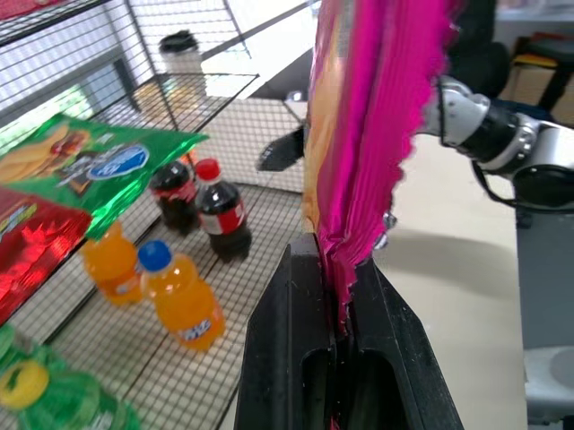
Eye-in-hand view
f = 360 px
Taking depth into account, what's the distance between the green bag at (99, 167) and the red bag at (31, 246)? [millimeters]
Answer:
Around 100 millimetres, point to point.
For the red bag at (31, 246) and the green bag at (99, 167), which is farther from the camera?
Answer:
Looks like the green bag.
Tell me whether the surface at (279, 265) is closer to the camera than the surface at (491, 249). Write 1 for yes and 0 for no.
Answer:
1
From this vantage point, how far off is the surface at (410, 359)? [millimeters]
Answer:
Approximately 61 millimetres.
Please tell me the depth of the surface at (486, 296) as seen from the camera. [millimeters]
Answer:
Maybe 408 millimetres.
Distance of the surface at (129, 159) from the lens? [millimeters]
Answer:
Looks like 300 millimetres.
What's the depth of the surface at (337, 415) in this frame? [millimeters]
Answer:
Depth: 69 millimetres.
